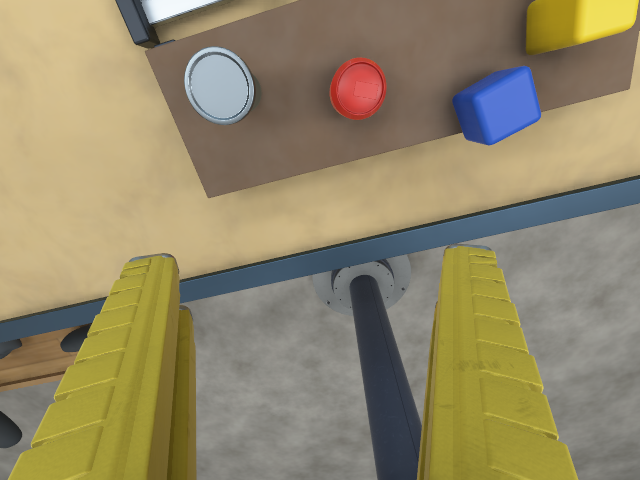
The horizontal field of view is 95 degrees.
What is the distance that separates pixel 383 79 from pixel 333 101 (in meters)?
0.056

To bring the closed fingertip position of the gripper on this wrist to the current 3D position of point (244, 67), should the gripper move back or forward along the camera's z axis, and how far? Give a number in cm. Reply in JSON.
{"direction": "forward", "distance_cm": 14.8}

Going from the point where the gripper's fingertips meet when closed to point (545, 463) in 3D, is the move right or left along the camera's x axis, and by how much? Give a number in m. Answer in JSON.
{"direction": "right", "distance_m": 0.045}

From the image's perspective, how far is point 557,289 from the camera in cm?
167.2

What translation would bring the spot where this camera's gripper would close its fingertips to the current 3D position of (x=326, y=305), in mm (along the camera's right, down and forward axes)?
(43, 367, 1587)

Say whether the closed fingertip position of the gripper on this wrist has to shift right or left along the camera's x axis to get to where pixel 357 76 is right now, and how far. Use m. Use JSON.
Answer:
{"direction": "right", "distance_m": 0.043}

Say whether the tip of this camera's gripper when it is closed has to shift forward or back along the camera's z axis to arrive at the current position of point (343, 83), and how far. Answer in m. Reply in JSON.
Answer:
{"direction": "forward", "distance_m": 0.155}

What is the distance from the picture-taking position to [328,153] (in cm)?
41.9

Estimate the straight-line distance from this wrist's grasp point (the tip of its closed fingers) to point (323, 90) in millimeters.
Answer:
327

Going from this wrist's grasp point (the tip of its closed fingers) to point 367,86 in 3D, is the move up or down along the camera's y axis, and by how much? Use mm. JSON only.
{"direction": "up", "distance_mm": 181}

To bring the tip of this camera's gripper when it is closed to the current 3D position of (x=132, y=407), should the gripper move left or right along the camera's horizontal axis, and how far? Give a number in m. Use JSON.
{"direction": "left", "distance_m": 0.038}

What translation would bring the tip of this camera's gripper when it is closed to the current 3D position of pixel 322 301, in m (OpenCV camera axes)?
(0.019, 0.329, 1.520)

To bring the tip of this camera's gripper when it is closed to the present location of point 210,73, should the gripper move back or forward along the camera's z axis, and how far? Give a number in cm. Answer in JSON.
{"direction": "forward", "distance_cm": 15.2}

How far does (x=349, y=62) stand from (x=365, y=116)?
5.5 centimetres

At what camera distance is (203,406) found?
2.121m

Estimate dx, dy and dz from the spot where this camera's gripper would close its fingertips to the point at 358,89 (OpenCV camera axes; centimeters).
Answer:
(4.4, -17.9, 15.6)

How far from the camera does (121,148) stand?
51.1 centimetres

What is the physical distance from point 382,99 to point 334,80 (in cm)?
5.5

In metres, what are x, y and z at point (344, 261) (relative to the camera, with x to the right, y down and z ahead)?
(0.049, 0.043, 0.586)

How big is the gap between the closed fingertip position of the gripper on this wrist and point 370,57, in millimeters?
346
